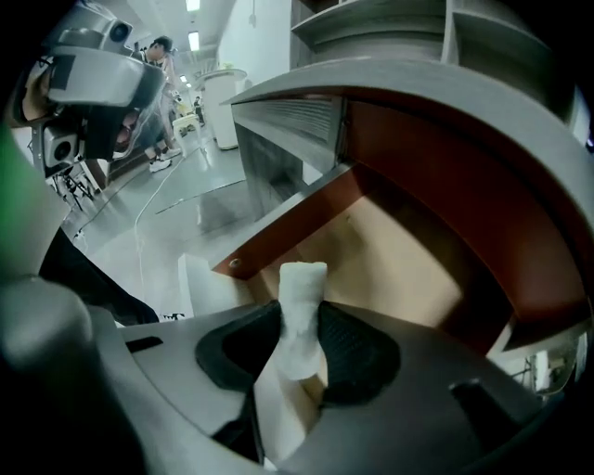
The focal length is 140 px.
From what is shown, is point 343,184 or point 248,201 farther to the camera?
point 248,201

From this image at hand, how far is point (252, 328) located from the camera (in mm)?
68

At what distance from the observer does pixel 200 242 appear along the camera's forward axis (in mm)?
823

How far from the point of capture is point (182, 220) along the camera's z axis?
72.1 cm

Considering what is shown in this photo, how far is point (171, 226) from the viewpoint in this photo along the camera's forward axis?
2.306 ft

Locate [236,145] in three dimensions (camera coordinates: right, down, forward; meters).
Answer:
(-0.640, -0.909, 1.212)

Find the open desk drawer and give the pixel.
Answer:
(399, 270)

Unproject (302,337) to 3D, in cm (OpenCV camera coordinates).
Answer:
(0.2, 8.0, 9.5)

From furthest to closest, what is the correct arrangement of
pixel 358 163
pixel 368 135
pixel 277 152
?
pixel 277 152
pixel 358 163
pixel 368 135

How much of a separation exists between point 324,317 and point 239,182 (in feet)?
2.79

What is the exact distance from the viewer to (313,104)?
0.10 m

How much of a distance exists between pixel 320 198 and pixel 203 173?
3.628 feet

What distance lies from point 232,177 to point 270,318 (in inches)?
36.36

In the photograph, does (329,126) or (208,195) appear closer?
(329,126)

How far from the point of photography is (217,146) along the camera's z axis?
1315 millimetres

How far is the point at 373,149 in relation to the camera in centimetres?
8.5

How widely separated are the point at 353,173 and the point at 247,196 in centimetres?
84.0

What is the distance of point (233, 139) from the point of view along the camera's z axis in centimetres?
116.3
